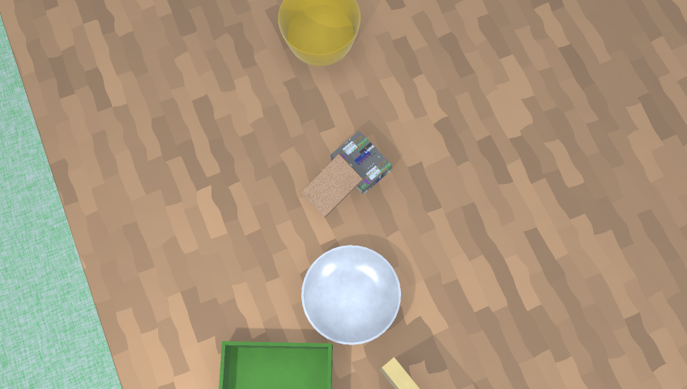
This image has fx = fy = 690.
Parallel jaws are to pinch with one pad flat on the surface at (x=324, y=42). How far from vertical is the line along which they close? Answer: 0 deg.
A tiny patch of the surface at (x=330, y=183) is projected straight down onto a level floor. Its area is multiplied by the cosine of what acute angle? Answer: 21 deg.
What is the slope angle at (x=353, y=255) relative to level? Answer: 46 deg.
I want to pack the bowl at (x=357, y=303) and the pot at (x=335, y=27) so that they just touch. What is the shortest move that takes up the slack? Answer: 11.4 inches.
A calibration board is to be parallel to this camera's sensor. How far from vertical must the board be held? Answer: 74 deg.
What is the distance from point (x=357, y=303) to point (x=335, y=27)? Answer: 17.4 inches.
